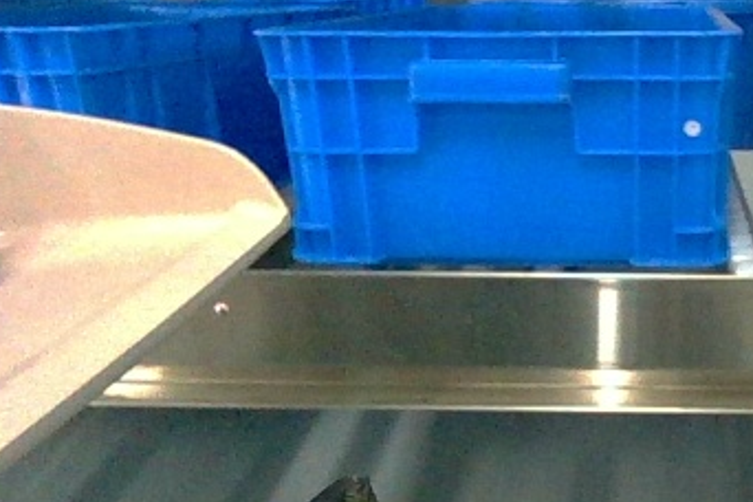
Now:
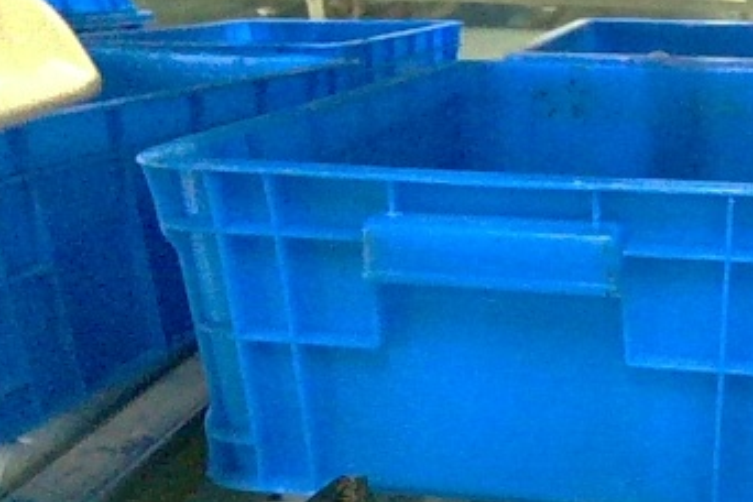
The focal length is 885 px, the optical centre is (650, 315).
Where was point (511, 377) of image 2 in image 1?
[502, 170]
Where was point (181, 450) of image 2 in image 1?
[271, 248]
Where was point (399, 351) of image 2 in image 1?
[429, 155]
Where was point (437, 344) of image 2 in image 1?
[453, 149]
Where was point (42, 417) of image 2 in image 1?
hidden
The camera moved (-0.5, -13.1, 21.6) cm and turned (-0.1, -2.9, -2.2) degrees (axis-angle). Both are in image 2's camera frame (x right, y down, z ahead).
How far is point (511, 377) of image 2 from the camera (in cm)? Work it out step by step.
In image 1: (502, 170)
Lens distortion: small
Without the rotation = (502, 170) rotated by (0.1, 2.9, 2.2) degrees = (553, 165)
Shift in y = 165 − 377 = -212 px
Pixels from centre = 165 − 315 = -150 px
Depth = (focal length × move down − pixels from centre × move ahead) / shift = (885 × (-13.1) − (-150) × 21.6) / (-212) = (-11593.5 − (-3240)) / (-212) = -8353.5 / (-212) = 39.4 cm
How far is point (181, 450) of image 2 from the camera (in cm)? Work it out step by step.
In image 1: (271, 248)
Lens distortion: small
Without the rotation = (271, 248) rotated by (0.1, 2.9, 2.2) degrees = (326, 234)
Shift in y = 234 − 450 = -216 px
Pixels from centre = 234 − 315 = -81 px
Depth = (focal length × move down − pixels from centre × move ahead) / shift = (885 × (-13.1) − (-81) × 21.6) / (-216) = (-11593.5 − (-1749.6)) / (-216) = -9843.9 / (-216) = 45.6 cm
